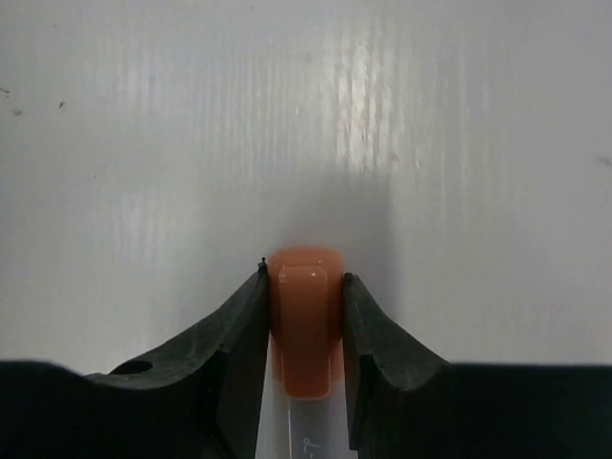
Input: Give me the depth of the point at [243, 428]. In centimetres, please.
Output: About 9.7 centimetres
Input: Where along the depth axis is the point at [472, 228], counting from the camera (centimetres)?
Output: About 14.7 centimetres
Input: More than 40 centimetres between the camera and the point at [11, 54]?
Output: No
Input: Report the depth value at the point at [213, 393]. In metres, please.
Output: About 0.073 metres
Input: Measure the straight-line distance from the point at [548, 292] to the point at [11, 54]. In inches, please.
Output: About 7.6 inches
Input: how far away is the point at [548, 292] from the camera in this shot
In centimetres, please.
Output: About 14.7 centimetres
